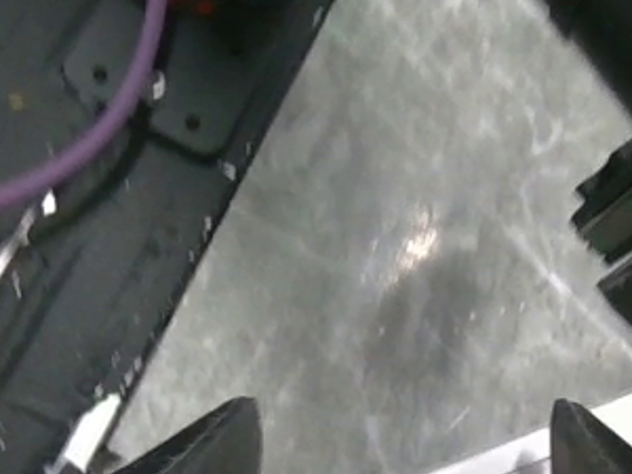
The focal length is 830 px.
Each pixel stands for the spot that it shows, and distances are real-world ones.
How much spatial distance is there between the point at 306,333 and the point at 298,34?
0.14m

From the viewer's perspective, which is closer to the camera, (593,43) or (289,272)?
(593,43)

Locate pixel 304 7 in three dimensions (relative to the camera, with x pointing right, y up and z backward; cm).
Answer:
(-0.4, 10.4, -39.5)

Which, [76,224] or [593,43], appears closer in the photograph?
[593,43]

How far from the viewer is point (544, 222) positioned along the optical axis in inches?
15.54

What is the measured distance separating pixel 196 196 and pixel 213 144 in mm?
23

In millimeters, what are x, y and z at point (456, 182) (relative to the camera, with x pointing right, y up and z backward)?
(66, 26, -390)

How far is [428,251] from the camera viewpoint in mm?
377

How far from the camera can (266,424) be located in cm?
33.9

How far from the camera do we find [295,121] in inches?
14.99

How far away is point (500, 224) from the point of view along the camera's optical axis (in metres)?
0.39

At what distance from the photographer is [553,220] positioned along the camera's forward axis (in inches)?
15.59

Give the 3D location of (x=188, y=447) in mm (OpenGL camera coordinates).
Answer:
(-18, -30, -119)

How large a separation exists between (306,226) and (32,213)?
108mm

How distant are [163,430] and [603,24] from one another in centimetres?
22.6

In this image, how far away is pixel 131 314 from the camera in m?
0.34

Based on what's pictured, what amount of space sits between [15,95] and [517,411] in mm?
247

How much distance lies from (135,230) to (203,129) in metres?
0.05

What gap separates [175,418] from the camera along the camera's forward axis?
33.2 centimetres

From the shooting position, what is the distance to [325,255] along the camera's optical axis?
365 mm

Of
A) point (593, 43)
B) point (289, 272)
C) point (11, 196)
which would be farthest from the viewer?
point (289, 272)

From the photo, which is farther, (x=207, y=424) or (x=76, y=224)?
(x=76, y=224)

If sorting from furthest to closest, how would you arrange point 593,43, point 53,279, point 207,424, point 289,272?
point 289,272 → point 53,279 → point 593,43 → point 207,424
